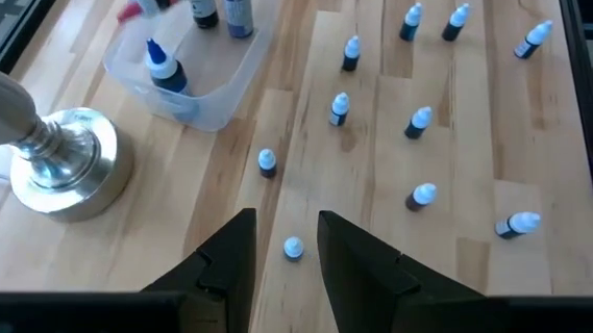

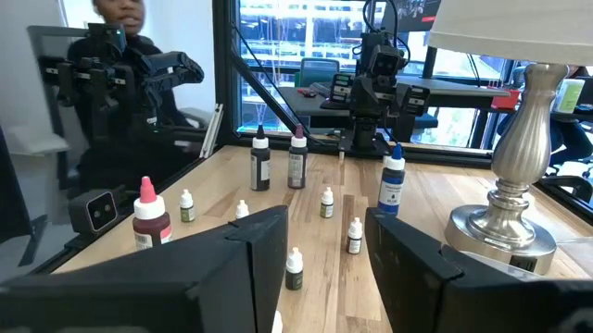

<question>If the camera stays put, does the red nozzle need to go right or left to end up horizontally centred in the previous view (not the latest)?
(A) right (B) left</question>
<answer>A</answer>
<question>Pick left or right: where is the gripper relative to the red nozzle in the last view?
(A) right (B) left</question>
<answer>A</answer>
